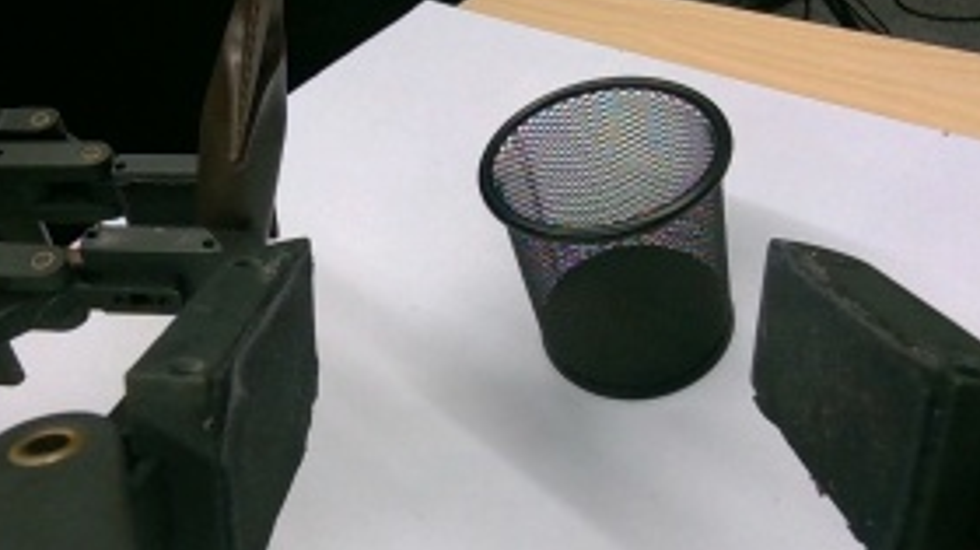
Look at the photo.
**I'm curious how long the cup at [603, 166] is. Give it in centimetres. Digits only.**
12.6

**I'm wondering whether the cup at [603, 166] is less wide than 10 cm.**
yes

